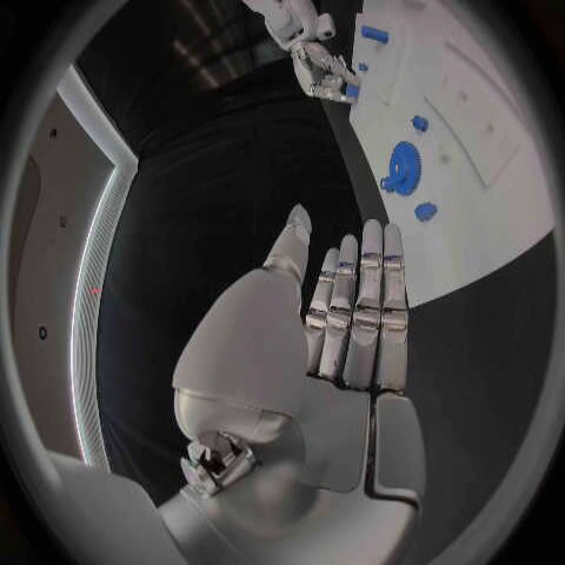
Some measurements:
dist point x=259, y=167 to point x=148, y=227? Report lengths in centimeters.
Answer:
85.4
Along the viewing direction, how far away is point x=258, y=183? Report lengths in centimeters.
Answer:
84.1
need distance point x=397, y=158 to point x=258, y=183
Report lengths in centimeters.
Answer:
80.8
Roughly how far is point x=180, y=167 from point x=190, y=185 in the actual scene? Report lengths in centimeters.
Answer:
26.1
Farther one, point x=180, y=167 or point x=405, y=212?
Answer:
point x=180, y=167
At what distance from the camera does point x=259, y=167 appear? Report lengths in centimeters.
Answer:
86.9
